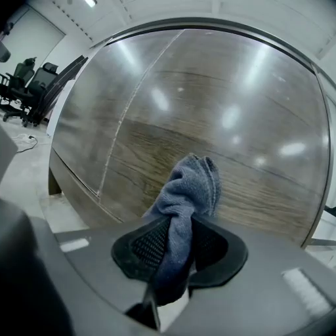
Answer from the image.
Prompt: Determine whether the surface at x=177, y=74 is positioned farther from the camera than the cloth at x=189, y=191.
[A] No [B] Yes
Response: B

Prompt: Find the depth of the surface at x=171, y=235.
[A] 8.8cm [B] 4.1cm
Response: A

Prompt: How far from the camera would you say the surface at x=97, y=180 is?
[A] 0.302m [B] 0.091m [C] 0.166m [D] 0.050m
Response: C

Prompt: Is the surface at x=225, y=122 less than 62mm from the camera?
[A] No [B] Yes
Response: A

